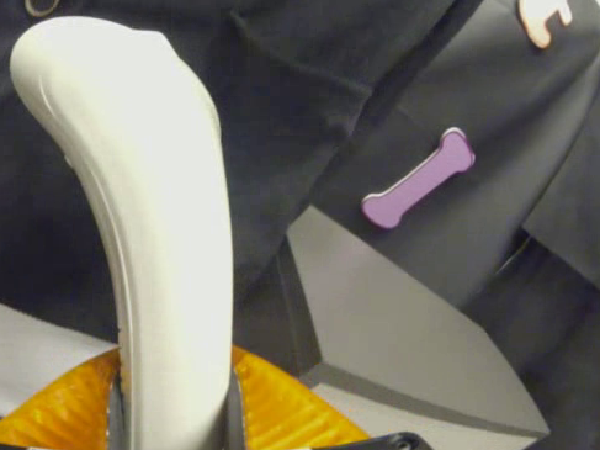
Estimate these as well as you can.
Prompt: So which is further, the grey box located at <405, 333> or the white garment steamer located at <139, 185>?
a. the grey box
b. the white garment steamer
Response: a.

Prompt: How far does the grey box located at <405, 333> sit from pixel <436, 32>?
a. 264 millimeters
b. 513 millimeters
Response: a.

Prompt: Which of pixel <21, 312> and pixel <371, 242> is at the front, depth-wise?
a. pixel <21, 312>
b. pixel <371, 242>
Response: a.

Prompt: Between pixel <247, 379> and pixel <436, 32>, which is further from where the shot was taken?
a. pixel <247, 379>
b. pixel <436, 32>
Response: b.

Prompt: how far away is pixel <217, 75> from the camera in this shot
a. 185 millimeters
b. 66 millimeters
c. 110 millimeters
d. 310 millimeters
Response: a.

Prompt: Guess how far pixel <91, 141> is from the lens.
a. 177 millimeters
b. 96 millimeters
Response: b.

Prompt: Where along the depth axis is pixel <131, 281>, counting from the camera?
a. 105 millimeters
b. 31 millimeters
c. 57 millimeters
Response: a.

